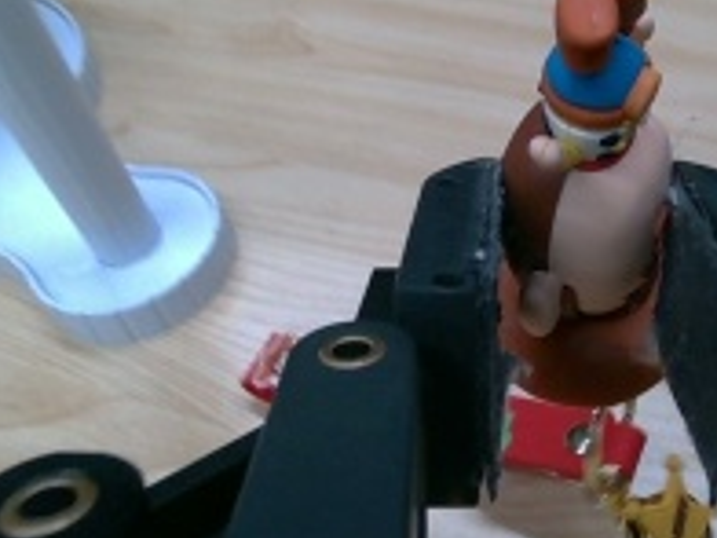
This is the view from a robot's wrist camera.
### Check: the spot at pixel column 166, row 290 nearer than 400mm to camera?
Yep

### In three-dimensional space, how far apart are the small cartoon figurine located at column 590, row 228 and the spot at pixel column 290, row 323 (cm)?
16.5cm

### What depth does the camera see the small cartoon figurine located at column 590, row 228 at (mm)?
90mm

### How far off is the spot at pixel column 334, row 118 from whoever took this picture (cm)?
30.2cm

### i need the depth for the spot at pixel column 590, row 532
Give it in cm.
19.1cm

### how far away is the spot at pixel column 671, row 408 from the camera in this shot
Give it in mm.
205mm

